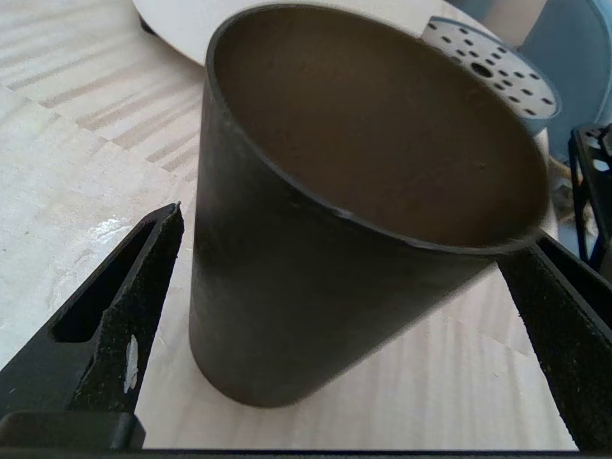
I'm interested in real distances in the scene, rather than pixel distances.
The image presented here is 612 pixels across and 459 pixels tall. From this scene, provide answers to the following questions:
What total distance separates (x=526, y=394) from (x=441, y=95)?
157 mm

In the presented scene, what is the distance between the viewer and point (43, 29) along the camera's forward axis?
275 millimetres

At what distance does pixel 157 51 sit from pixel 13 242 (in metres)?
0.177

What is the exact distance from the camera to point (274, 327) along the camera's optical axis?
107 mm

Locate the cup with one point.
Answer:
(338,210)

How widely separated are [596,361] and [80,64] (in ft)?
0.982

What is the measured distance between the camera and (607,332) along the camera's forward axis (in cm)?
8.0

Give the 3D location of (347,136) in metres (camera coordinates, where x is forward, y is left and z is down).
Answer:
(0.139, -0.014, -0.031)

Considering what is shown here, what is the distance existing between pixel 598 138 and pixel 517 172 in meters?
0.530

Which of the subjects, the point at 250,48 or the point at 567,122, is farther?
the point at 567,122

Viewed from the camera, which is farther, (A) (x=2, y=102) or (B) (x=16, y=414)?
(A) (x=2, y=102)

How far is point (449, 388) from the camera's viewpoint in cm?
19.3

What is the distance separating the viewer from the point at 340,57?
0.408 ft

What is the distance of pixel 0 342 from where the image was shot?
0.150 m

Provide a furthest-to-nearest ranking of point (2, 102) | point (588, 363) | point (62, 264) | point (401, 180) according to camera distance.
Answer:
1. point (2, 102)
2. point (62, 264)
3. point (401, 180)
4. point (588, 363)

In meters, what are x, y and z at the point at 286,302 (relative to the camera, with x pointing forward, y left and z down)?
(0.096, 0.004, 0.017)

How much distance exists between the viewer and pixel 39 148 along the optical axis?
21.1 cm

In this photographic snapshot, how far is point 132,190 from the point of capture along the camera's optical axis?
0.212m
